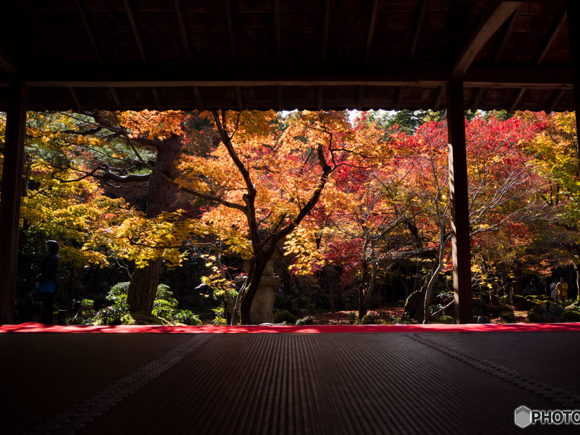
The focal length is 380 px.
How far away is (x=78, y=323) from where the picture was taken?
8339mm

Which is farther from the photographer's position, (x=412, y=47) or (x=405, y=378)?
(x=412, y=47)

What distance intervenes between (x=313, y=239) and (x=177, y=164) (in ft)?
9.33

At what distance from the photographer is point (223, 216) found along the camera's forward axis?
6557mm

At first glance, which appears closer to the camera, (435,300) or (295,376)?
(295,376)

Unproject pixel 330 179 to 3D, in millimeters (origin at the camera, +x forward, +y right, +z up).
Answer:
(6172, 657, 605)

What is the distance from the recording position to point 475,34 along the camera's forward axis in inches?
114

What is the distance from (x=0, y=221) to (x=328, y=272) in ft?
28.6

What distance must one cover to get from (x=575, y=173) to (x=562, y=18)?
5740 mm

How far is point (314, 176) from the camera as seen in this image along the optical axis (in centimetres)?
625

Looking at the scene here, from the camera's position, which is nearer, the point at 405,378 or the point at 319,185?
the point at 405,378

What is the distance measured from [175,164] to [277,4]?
6067 mm

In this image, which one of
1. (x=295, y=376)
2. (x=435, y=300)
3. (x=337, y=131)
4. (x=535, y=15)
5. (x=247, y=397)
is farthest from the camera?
(x=435, y=300)

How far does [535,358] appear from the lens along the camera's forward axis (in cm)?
156

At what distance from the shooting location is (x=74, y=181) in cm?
753

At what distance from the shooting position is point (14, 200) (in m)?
3.34

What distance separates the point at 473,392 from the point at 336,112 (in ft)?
17.0

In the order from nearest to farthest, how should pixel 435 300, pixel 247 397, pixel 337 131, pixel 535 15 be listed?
1. pixel 247 397
2. pixel 535 15
3. pixel 337 131
4. pixel 435 300

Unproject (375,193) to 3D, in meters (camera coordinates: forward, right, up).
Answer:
(7.46, 1.67, 0.46)

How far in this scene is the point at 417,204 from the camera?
7.34 metres

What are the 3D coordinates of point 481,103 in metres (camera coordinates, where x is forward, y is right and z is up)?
(3.88, 1.96, 1.16)

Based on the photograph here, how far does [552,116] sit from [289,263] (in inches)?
296

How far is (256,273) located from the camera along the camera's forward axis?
238 inches
